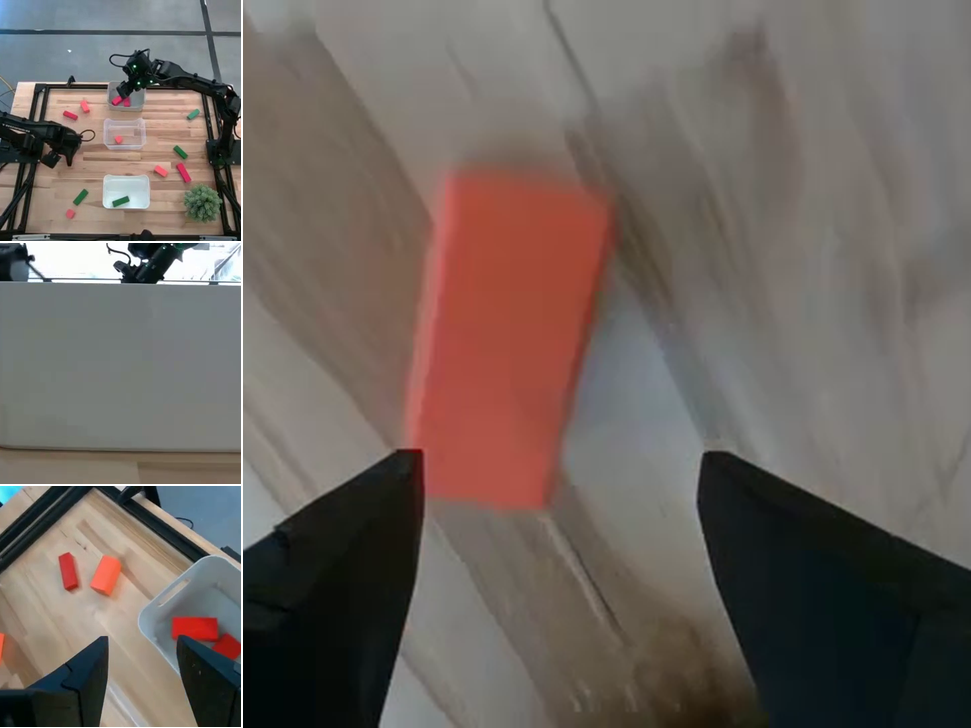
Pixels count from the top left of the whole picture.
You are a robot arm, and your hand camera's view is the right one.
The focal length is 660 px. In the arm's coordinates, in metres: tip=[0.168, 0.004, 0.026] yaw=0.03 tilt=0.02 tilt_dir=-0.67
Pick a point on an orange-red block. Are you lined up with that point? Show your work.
Orange-red block: pixel (500, 332)
Where the gripper would land: (563, 426)
Offset right in the image ≈ -0.011 m
Offset up in the image ≈ 0.019 m
Image right, in the arm's axes = (cos(yaw), sin(yaw)) = (cos(0.03), sin(0.03)) = (1.000, 0.030)
Image up, in the arm's axes = (-sin(yaw), cos(yaw)) = (-0.030, 1.000)
Move = offset right · image right + offset up · image up = -0.011 · (1.000, 0.030) + 0.019 · (-0.030, 1.000) = (-0.012, 0.019) m
New position = tip + move = (0.168, 0.004) + (-0.012, 0.019) = (0.156, 0.023) m
Length of the move = √((-0.012)² + 0.019²) = 0.022 m
Lined up (within 0.02 m)? 0.022 ≥ 0.02, so no
